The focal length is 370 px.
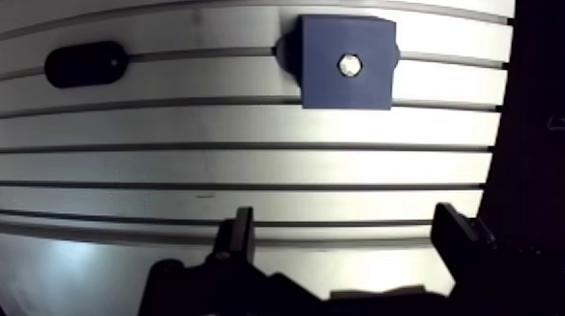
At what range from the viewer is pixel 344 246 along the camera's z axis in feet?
1.442

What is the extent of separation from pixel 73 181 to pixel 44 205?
0.222 ft

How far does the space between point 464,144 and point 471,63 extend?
0.094 meters

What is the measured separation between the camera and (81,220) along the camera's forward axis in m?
0.440

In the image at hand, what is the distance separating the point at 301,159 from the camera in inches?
15.63

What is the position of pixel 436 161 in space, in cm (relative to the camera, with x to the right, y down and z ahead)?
(17.4, 0.3, 39.5)

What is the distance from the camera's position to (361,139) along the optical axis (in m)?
0.385

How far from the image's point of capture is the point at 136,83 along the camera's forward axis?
363mm

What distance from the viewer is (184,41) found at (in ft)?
1.127

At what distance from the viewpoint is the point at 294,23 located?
33.5cm

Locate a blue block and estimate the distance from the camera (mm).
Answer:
(321, 81), 289 mm

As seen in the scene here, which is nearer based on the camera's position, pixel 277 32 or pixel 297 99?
pixel 277 32

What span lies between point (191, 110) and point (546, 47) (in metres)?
1.519

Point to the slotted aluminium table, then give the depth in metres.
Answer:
[257, 165], 0.401 metres

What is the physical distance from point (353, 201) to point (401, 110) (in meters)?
0.118

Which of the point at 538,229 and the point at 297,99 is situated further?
the point at 538,229

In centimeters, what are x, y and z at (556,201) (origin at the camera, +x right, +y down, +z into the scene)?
(141.9, 20.8, 152.6)

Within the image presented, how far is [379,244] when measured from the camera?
438mm
